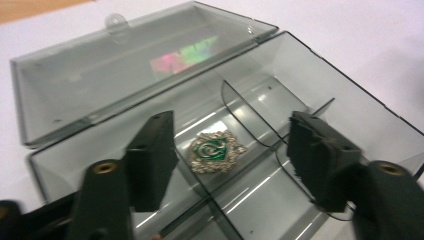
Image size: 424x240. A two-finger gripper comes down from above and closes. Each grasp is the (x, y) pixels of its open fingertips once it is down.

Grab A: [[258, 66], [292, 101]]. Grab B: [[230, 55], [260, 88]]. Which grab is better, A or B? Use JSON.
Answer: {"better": "B", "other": "finger_hits_object"}

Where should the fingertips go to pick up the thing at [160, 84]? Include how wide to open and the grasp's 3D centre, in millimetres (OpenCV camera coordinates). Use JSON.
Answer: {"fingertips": [[194, 58], [232, 114]], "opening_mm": 62, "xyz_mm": [0, -28, 171]}

